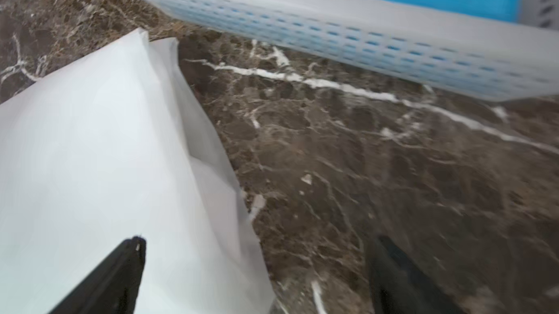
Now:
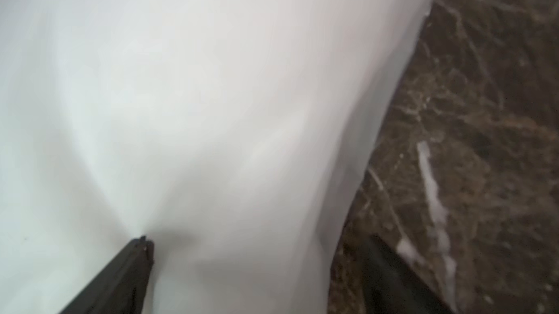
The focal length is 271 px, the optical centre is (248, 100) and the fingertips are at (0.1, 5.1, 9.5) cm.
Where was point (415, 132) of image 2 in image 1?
[309, 273]
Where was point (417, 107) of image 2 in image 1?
[309, 254]
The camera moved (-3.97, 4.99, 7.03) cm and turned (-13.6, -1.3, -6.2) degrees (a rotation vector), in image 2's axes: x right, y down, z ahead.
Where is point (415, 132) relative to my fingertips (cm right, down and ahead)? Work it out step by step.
In image 1: (309, 273)
Lens distortion: small
Corrected for the turn = (309, 273) rotated by (13.6, 1.3, 6.2) degrees = (295, 199)
Disparity in x = 295 − 415 = -120 px
Pixels from centre = 295 − 248 = 47 px
Depth = (focal length × move right − pixels from centre × move ahead) / disparity = (271 × (-3.97) − 47 × 7.03) / (-120) = (-1075.87 − 330.41) / (-120) = -1406.28 / (-120) = 11.7 cm
Right of the camera = (x − centre x) × depth / focal length = (415 − 248) × 11.7 / 271 = 7.2 cm
Down from the camera = (y − centre y) × depth / focal length = (132 − 100) × 11.7 / 271 = 1.4 cm
Offset = (right, down, depth) − fingertips = (7.2, 1.4, 11.7) − (0.1, 5.1, 9.5) = (7.1, -3.7, 2.2) cm
Between the fingers? no
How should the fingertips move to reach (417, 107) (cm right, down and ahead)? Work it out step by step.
In image 1: (309, 254)
Lens distortion: small
Corrected for the turn = (309, 254) rotated by (13.6, 1.3, 6.2) degrees = (297, 184)
Disparity in x = 297 − 417 = -120 px
Pixels from centre = 297 − 248 = 49 px
Depth = (focal length × move right − pixels from centre × move ahead) / disparity = (271 × (-3.97) − 49 × 7.03) / (-120) = (-1075.87 − 344.47) / (-120) = -1420.34 / (-120) = 11.8 cm
Right of the camera = (x − centre x) × depth / focal length = (417 − 248) × 11.8 / 271 = 7.4 cm
Down from the camera = (y − centre y) × depth / focal length = (107 − 100) × 11.8 / 271 = 0.3 cm
Offset = (right, down, depth) − fingertips = (7.4, 0.3, 11.8) − (0.1, 5.1, 9.5) = (7.3, -4.8, 2.3) cm
Between the fingers? no
